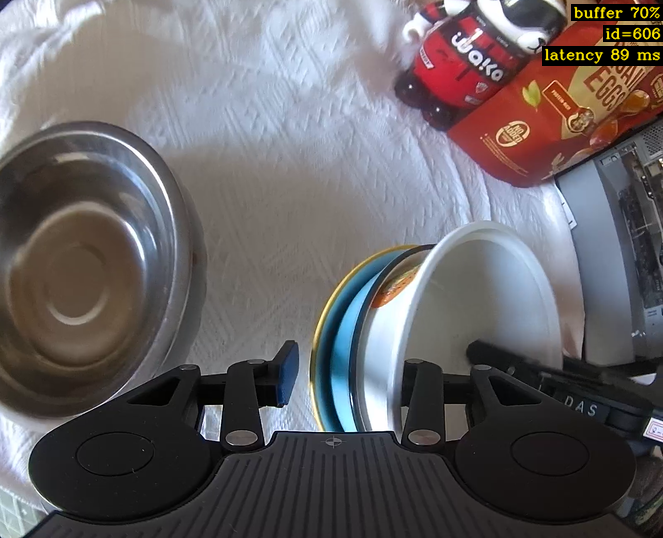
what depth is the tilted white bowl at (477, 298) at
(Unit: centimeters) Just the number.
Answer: 17.3
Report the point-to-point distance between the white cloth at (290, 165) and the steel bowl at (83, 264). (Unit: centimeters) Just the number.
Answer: 17.4
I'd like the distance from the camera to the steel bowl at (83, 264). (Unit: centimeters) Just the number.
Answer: 14.9
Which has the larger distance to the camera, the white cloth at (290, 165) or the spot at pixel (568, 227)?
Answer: spot at pixel (568, 227)
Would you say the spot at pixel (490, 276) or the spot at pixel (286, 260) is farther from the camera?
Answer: spot at pixel (286, 260)
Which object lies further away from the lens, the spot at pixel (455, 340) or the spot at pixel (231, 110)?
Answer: spot at pixel (231, 110)
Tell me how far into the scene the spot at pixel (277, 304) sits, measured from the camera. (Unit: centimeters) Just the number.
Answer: 20.7
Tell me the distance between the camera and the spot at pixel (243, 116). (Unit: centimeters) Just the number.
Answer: 23.0
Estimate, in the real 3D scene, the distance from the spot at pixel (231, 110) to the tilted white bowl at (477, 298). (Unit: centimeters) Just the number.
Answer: 24.0
